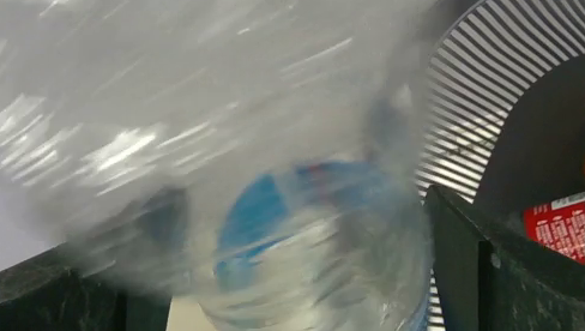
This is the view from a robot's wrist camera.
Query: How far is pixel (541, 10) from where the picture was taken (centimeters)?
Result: 25.8 centimeters
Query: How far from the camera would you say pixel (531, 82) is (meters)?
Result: 0.310 meters
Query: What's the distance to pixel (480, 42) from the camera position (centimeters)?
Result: 27.7 centimeters
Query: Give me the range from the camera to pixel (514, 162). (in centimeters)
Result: 32.7 centimeters
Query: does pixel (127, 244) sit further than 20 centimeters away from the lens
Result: nope
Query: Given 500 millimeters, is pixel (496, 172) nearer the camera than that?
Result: yep
